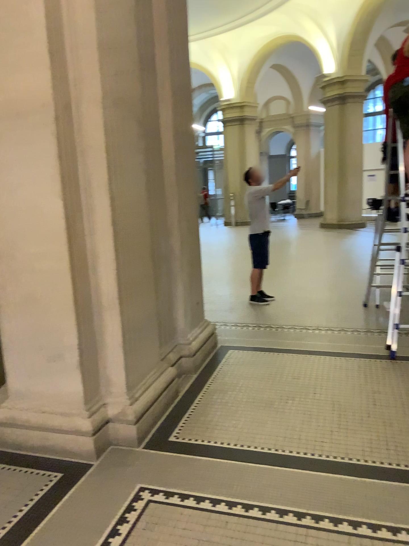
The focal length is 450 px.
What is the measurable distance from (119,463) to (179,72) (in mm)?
2913

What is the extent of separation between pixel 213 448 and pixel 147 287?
1096mm

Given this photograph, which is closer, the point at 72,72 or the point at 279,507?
the point at 279,507

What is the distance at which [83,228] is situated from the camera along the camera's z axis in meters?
2.61

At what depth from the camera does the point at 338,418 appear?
114 inches

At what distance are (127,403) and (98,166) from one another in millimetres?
1430

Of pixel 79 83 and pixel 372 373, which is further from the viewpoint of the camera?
pixel 372 373

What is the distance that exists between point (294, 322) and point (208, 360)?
4.17ft

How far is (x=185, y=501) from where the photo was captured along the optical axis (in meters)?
2.20

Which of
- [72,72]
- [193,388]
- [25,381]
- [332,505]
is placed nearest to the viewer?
[332,505]

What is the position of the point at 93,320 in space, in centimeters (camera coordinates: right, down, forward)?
(-66, 29, 267)

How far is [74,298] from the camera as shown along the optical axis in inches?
101

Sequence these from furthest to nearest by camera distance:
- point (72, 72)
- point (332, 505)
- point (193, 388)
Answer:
point (193, 388) > point (72, 72) > point (332, 505)

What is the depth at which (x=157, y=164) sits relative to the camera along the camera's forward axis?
11.2 ft

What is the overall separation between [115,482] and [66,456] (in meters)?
0.41

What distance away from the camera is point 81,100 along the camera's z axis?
2.51 m

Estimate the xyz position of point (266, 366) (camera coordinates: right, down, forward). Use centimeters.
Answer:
(51, 79, 377)

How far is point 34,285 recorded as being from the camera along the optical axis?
2.59 metres

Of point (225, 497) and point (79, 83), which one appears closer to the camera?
point (225, 497)

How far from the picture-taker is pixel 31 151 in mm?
2436

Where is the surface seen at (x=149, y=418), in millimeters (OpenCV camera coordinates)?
(-366, 952, 2943)

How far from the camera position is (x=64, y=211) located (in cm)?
246

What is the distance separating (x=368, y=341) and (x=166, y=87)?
9.35 ft
